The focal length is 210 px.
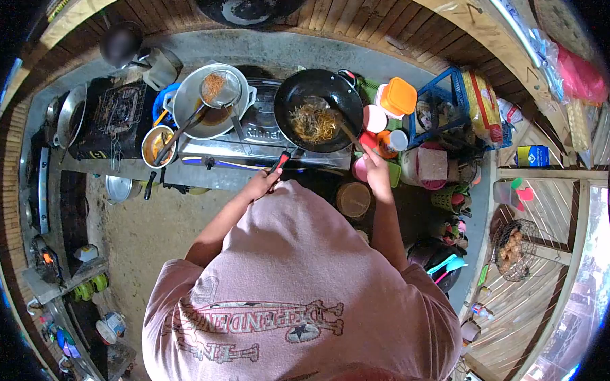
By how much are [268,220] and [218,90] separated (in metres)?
0.559

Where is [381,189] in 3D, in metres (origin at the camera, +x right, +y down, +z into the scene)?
(0.205, -0.005, 0.534)

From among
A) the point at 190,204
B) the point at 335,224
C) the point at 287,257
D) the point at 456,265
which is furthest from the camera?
the point at 190,204

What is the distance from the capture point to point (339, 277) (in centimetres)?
25.8

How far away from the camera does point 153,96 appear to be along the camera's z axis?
0.761 metres

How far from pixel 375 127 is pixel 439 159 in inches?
13.15

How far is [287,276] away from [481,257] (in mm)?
1074

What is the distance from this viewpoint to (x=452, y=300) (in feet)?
2.699

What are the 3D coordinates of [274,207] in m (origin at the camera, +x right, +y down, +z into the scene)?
(-0.063, 0.035, 0.423)

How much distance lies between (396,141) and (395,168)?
0.177m

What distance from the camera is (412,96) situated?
0.795 meters

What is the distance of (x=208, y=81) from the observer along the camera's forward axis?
24.43 inches

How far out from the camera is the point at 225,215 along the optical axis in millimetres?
524

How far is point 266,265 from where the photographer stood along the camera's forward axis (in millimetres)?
265

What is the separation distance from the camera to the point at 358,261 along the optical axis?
285 mm

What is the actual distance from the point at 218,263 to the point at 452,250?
1.097 m

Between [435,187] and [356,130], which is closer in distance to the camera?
[356,130]

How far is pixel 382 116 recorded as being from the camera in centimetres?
85.8

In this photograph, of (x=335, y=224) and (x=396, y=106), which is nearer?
(x=335, y=224)

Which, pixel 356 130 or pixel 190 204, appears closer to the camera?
pixel 356 130

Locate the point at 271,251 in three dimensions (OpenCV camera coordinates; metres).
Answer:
(-0.049, 0.090, 0.295)

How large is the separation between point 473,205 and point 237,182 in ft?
3.816

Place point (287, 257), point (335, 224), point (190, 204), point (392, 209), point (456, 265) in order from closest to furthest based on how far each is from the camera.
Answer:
point (287, 257) < point (335, 224) < point (392, 209) < point (456, 265) < point (190, 204)
